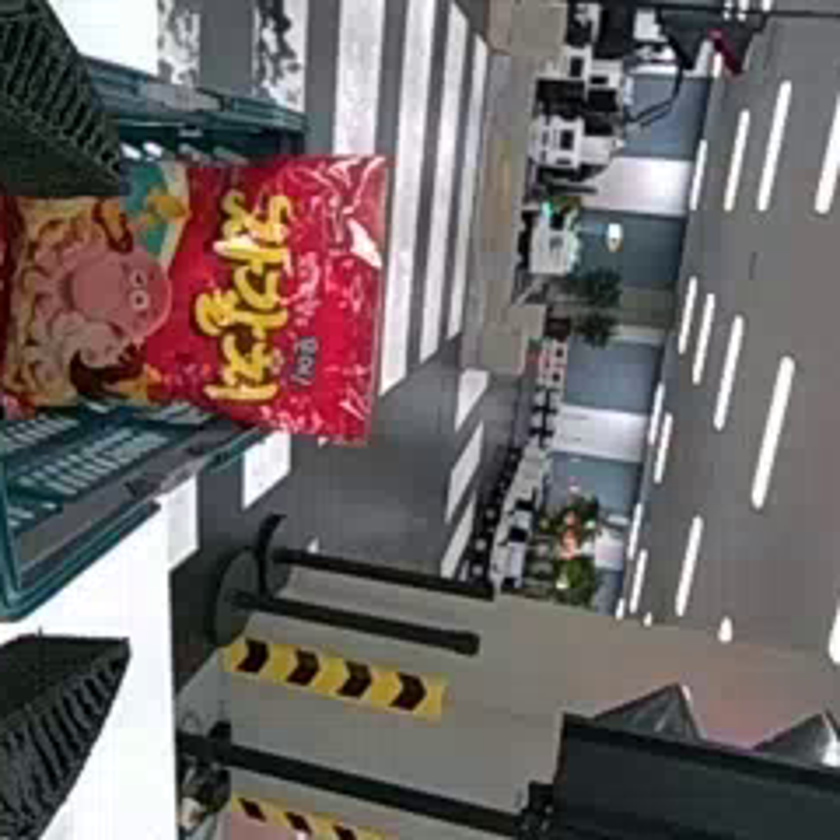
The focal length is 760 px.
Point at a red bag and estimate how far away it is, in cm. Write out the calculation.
Position in the image: (187, 288)
Edge pixels: (187, 166), (187, 397)
Size in the image = 397 - 166 = 231 px
Real size ~ 13.8 cm
Distance = focal length * real size / size in the image = 760 * 13.8 / 231 = 45.4 cm
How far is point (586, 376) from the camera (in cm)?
1301.6
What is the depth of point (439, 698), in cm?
251.5
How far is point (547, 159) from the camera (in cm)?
863.3
